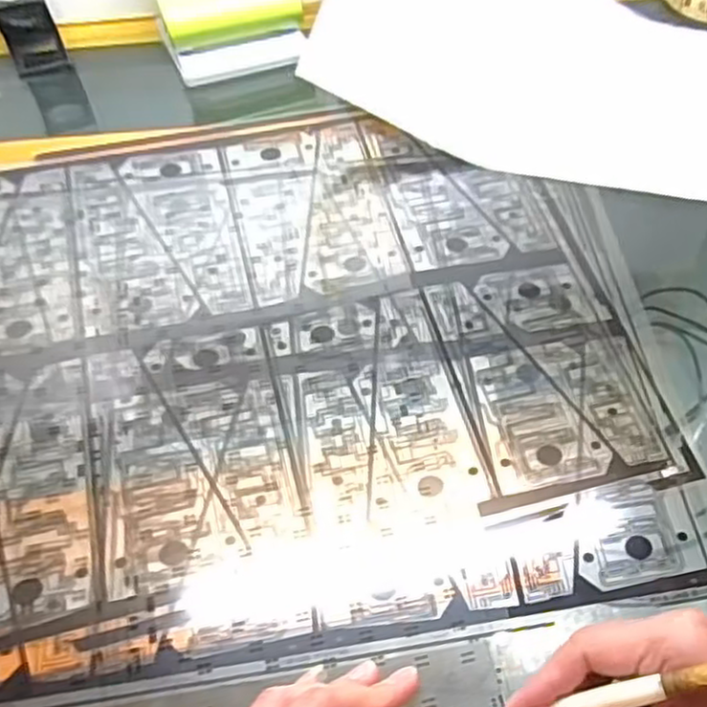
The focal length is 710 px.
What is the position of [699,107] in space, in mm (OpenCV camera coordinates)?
(271, -187, 558)

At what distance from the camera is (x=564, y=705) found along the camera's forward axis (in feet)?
0.806

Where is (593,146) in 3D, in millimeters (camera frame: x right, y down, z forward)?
(180, -147, 537)

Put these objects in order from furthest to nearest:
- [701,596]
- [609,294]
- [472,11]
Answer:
[472,11], [609,294], [701,596]

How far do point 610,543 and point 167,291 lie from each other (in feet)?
0.993

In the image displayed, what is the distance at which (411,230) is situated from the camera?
1.610 feet

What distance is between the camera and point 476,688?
29.1 cm

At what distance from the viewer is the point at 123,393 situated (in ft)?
1.389

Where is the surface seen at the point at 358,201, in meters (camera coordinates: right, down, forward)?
(0.010, -0.096, 0.513)

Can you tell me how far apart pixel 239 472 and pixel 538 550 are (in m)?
0.159

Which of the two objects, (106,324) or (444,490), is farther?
(106,324)

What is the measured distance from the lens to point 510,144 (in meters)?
0.537

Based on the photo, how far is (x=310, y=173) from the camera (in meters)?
0.537

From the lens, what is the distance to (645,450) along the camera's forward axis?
0.363 metres

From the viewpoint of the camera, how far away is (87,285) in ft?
1.583

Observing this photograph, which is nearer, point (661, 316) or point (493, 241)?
point (493, 241)

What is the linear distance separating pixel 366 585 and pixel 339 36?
14.65 inches

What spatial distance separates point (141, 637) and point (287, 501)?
0.301 ft

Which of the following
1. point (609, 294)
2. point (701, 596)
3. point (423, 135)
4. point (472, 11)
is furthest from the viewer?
point (472, 11)

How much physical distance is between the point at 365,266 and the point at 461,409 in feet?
0.415

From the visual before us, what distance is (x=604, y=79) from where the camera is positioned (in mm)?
579

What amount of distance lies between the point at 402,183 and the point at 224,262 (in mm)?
134

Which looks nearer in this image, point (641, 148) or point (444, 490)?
point (444, 490)
